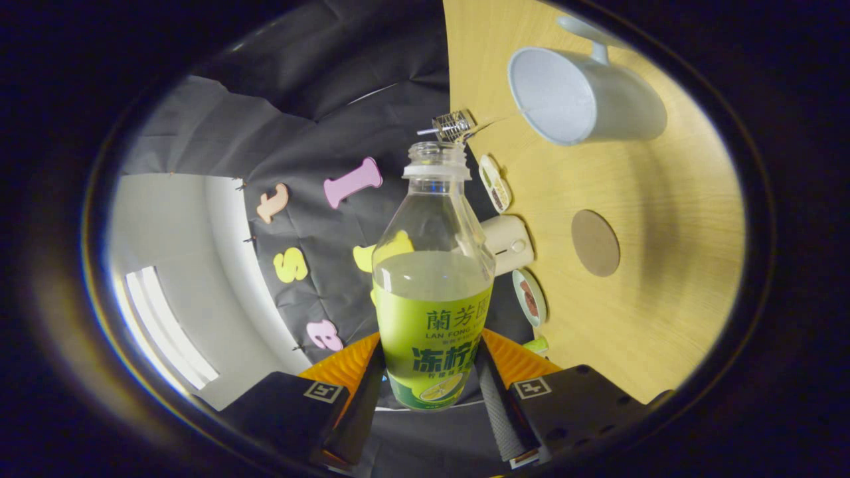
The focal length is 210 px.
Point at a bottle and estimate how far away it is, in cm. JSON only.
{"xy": [432, 256], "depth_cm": 8.5}
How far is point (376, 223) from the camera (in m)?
0.87
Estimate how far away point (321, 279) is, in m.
0.95
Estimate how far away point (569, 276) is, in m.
0.38
